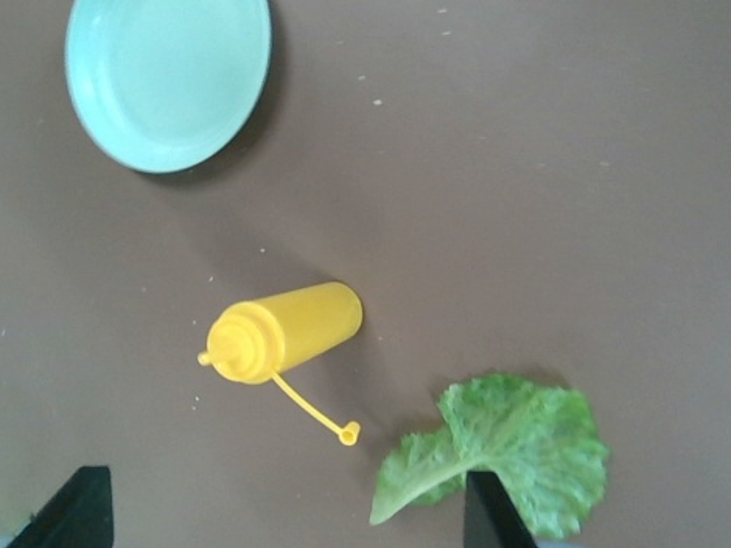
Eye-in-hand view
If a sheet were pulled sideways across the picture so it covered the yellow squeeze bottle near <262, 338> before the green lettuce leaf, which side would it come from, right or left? left
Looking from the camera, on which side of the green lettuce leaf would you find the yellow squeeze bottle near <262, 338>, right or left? left
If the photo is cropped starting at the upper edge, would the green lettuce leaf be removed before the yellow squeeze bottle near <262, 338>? no
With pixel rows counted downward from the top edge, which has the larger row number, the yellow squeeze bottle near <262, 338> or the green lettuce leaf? the green lettuce leaf
